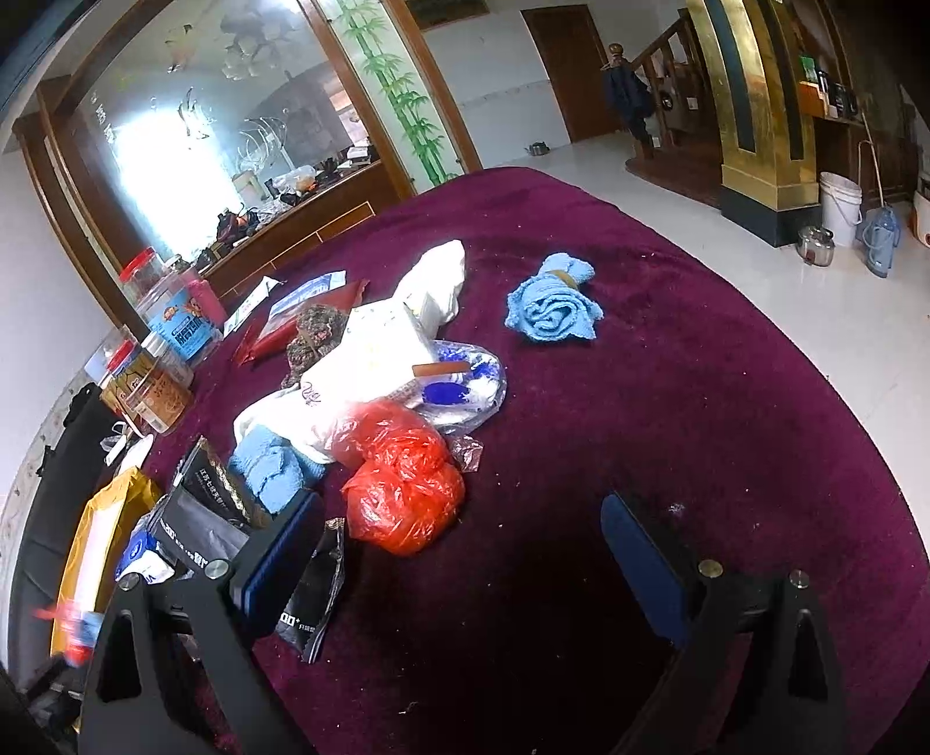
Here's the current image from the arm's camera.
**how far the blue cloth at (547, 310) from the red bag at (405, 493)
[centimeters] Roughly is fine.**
~12 cm

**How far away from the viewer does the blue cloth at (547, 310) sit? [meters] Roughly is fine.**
~0.19 m

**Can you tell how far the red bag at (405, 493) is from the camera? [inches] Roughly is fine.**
~5 in

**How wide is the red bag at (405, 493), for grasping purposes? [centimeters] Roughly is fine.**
~5 cm

